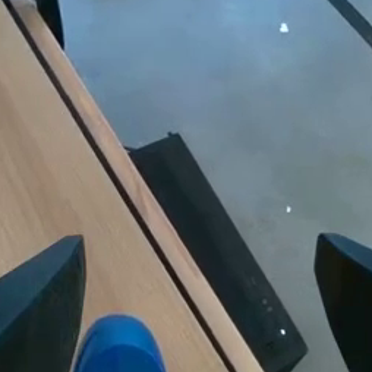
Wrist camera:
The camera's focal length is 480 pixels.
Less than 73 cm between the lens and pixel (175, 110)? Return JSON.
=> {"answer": false}
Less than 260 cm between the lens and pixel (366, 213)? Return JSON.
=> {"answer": true}
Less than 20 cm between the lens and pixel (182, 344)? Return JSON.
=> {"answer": false}
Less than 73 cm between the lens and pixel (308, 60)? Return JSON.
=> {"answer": false}
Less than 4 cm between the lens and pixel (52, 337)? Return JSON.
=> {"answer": false}
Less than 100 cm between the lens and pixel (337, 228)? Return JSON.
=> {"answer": false}
